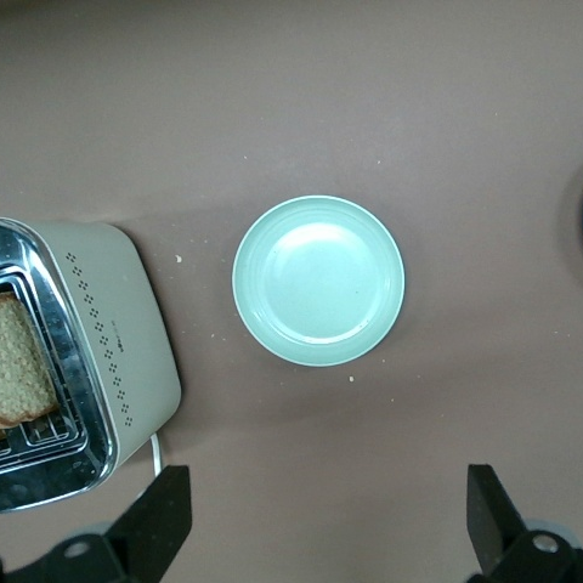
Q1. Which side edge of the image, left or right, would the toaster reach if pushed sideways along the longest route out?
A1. Right

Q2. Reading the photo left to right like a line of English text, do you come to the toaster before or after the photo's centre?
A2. Before

